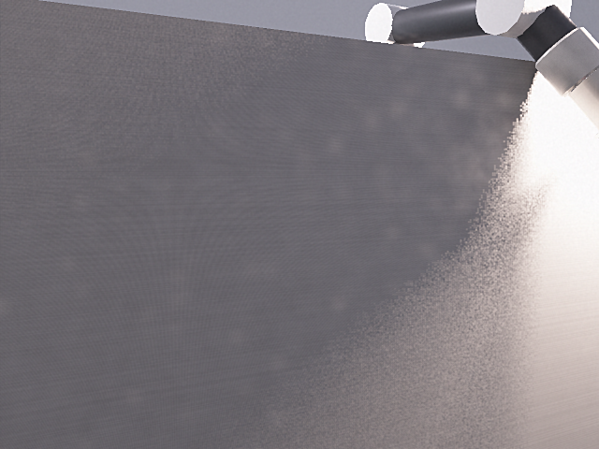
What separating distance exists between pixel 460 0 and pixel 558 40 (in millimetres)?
200

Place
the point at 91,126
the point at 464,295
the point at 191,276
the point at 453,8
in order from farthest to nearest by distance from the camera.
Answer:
the point at 453,8 → the point at 464,295 → the point at 191,276 → the point at 91,126

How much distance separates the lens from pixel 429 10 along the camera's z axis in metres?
1.078

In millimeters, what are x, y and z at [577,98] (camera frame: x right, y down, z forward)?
(363, -164, 864)

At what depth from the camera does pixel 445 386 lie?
2.660 ft

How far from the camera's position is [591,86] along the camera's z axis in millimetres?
829

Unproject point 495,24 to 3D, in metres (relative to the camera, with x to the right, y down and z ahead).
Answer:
(0.255, -0.260, 0.862)

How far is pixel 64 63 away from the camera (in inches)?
23.18

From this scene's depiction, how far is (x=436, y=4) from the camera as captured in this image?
1.068 meters

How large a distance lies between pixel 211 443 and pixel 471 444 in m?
0.355

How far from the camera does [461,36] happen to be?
3.350 feet

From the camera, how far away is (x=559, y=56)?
836 millimetres

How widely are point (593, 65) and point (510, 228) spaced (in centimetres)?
22.6

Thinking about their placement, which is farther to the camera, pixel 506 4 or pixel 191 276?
pixel 506 4

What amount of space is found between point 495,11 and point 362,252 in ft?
1.230

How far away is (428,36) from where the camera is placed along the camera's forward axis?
1.104m

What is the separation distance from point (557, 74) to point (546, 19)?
71 mm

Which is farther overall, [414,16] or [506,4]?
[414,16]

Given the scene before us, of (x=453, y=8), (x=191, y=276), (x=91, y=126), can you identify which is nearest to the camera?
(x=91, y=126)

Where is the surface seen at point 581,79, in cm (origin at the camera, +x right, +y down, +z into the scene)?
(35.3, -18.1, 83.0)

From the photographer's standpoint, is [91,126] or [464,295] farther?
[464,295]

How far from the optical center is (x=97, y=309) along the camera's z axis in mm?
602

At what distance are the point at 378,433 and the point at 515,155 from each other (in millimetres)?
401
